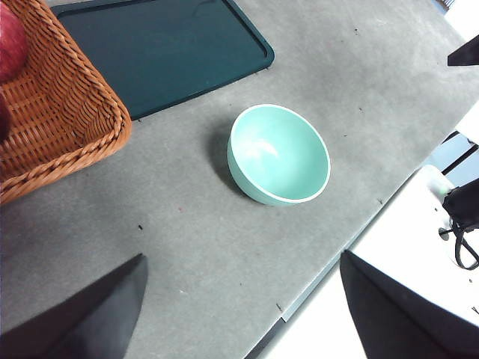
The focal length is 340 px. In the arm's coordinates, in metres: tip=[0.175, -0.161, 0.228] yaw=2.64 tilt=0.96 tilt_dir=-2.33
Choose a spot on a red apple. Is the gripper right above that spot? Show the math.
Red apple: pixel (13, 48)
Where the gripper would land: (162, 337)
Error right in the picture ≈ -0.162 m
Error up in the picture ≈ 0.208 m
Picture right, in the arm's axes = (cos(yaw), sin(yaw)) = (cos(2.64), sin(2.64)) = (-0.877, 0.481)
Picture up, in the arm's axes = (-sin(yaw), cos(yaw)) = (-0.481, -0.877)
Move = error right × picture right + error up × picture up = -0.162 × (-0.877, 0.481) + 0.208 × (-0.481, -0.877) = (0.042, -0.260) m
Target = tip + move = (0.175, -0.161) + (0.042, -0.260) = (0.217, -0.421) m
Distance to move = √(0.042² + (-0.260)²) = 0.263 m
Lined up (within 0.02 m)? 0.263 ≥ 0.02, so no
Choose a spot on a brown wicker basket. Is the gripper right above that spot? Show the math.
Brown wicker basket: pixel (70, 120)
Where the gripper would land: (162, 337)
Error right in the picture ≈ -0.114 m
Error up in the picture ≈ 0.184 m
Picture right, in the arm's axes = (cos(yaw), sin(yaw)) = (cos(2.64), sin(2.64)) = (-0.877, 0.481)
Picture up, in the arm's axes = (-sin(yaw), cos(yaw)) = (-0.481, -0.877)
Move = error right × picture right + error up × picture up = -0.114 × (-0.877, 0.481) + 0.184 × (-0.481, -0.877) = (0.011, -0.216) m
Target = tip + move = (0.175, -0.161) + (0.011, -0.216) = (0.186, -0.377) m
Distance to move = √(0.011² + (-0.216)²) = 0.216 m
Lined up (within 0.02 m)? 0.216 ≥ 0.02, so no
